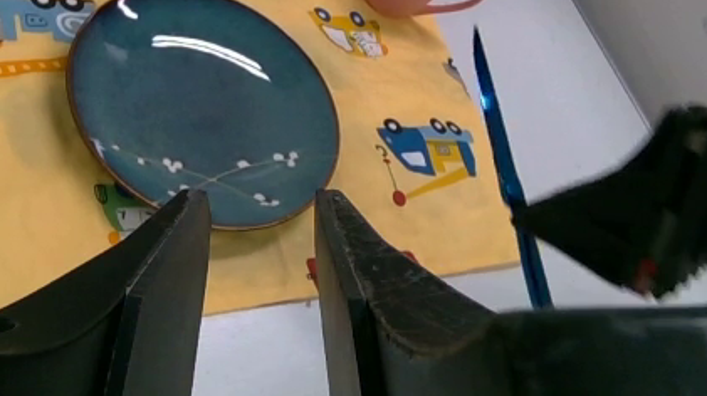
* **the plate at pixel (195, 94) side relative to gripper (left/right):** left
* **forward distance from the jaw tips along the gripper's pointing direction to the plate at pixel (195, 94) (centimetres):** 25.8
